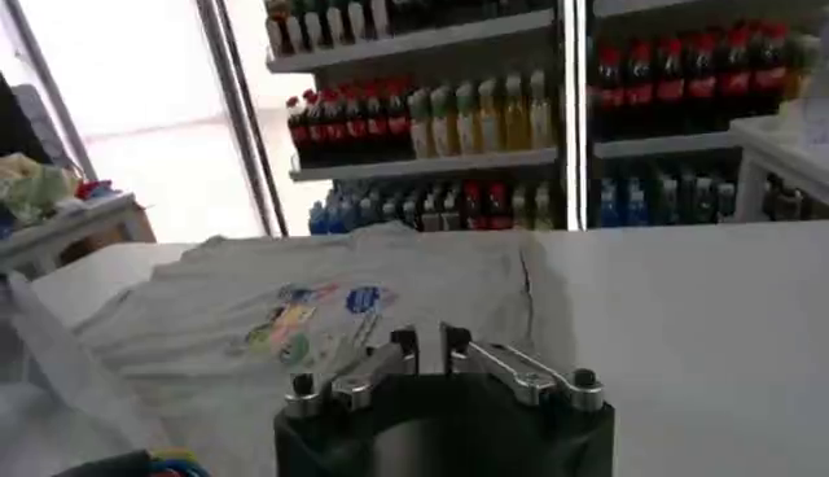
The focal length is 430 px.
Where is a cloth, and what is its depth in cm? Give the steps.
Position in the image: (249, 314)
Endpoints: (148, 405), (483, 234)
Span in the image = sqrt((483 - 148)^2 + (405 - 234)^2) = 376 px
Real span: about 41.0 cm
Depth = focal length * real span / span in the image = 430 * 41.0 / 376 = 46.9 cm
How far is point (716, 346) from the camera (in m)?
0.325
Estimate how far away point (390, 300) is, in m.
0.460
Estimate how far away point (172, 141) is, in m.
2.402
